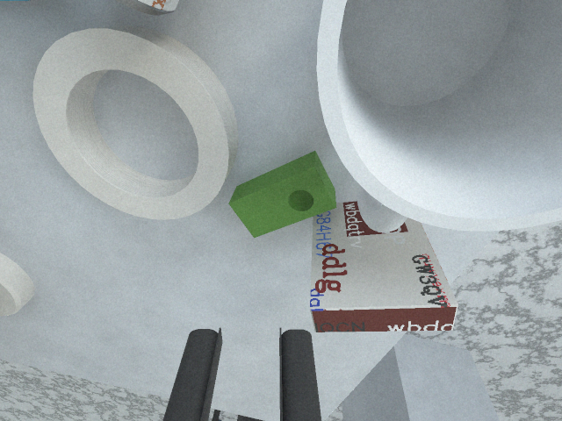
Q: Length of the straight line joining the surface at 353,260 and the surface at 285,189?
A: about 2.2 inches
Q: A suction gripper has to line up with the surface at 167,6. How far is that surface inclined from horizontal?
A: about 83 deg
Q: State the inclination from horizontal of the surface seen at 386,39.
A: about 0 deg
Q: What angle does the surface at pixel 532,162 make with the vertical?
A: about 3 deg
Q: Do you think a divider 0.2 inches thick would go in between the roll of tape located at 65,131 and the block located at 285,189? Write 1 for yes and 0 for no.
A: 1
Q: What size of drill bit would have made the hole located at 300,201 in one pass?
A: about 0.6 inches
